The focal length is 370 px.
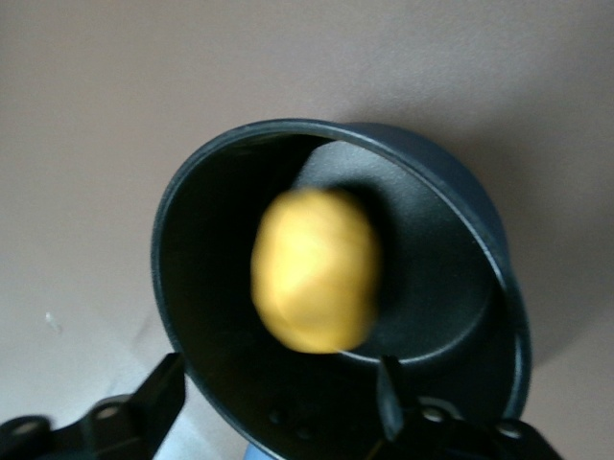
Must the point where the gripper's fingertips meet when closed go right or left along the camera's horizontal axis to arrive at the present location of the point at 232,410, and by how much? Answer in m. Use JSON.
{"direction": "left", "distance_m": 0.029}

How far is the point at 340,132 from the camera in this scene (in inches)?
5.00

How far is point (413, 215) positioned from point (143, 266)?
249 mm

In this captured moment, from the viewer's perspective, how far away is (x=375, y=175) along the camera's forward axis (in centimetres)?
20.1

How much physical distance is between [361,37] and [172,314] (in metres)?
0.175

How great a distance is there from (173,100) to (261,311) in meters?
0.161

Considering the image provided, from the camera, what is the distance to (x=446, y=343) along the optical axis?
0.685ft

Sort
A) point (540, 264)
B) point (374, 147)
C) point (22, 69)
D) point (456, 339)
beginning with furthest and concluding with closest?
1. point (22, 69)
2. point (456, 339)
3. point (540, 264)
4. point (374, 147)

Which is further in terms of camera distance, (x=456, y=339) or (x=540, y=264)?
(x=456, y=339)

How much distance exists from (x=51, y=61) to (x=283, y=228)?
0.289m

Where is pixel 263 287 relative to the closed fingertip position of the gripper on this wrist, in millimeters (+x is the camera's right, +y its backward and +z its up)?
(-11, -12, 33)

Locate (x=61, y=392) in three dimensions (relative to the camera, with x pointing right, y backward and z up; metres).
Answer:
(-0.338, -0.502, -0.220)

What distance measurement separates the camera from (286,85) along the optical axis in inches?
8.58

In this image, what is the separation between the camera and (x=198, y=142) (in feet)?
0.859

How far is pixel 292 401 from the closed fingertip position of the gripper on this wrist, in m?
0.053

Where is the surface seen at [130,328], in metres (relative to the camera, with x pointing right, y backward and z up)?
(-0.181, -0.374, -0.098)

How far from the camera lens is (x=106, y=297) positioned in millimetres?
378

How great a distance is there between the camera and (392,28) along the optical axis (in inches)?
7.18

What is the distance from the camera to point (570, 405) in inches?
7.76

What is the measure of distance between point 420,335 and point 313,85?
0.514 feet

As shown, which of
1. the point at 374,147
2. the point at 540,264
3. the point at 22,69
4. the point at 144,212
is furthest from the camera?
the point at 22,69

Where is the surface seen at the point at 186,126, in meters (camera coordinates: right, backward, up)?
(-0.087, -0.262, 0.074)

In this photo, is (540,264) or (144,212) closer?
(540,264)

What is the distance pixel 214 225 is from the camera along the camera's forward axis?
20.7cm

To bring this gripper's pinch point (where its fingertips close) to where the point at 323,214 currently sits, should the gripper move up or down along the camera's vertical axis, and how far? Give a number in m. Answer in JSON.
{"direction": "up", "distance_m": 0.067}

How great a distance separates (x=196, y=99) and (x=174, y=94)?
0.067ft

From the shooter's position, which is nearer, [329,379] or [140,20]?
[329,379]
